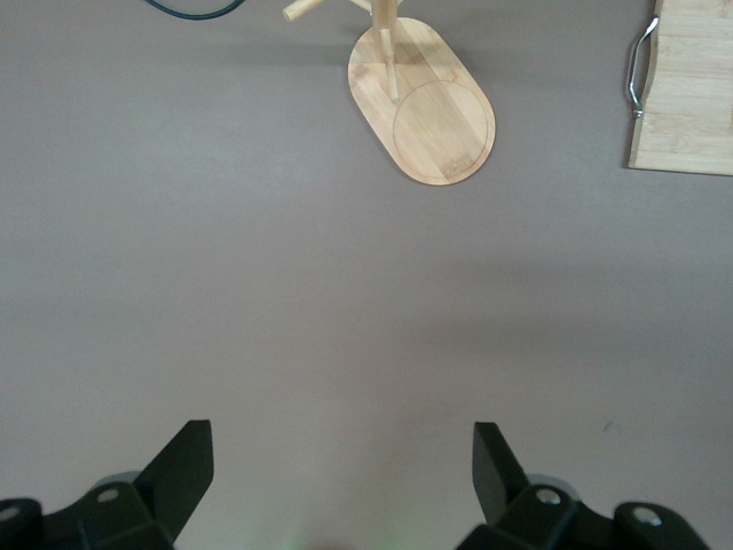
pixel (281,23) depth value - 55.4 cm
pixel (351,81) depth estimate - 55.4 cm
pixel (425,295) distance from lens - 60.5 cm
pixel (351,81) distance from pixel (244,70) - 13.9 cm
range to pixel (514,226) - 58.6 cm
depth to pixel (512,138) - 56.8 cm
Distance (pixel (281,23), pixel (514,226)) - 39.5 cm
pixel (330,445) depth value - 64.5 cm
